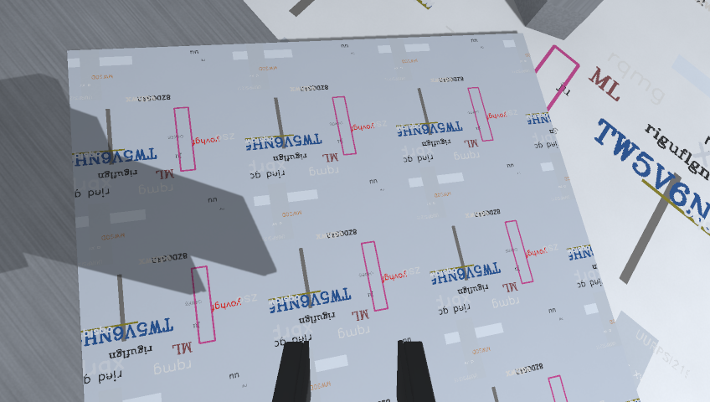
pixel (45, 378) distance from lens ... 6.7 inches
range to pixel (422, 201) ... 8.6 inches
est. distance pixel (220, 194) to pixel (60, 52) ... 3.4 inches
